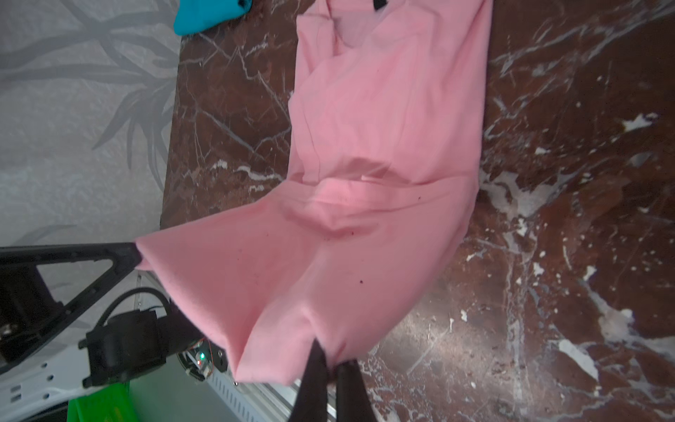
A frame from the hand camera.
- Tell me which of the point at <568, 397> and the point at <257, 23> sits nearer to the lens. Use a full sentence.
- Comparing the point at <568, 397> and the point at <257, 23>, the smaller distance from the camera belongs to the point at <568, 397>.
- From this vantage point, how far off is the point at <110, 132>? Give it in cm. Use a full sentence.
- The depth of the point at <110, 132> is 53.2 cm.
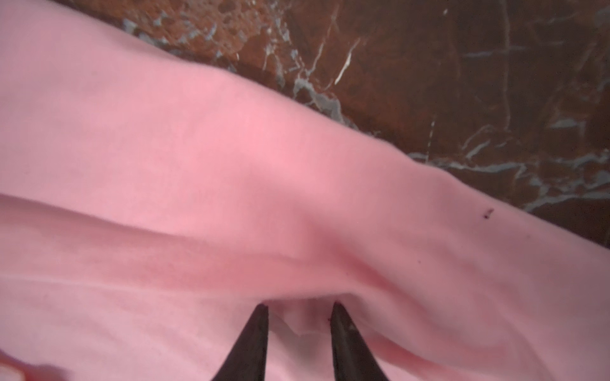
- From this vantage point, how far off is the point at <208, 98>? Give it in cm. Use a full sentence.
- The depth of the point at <208, 98> is 8.8 cm.
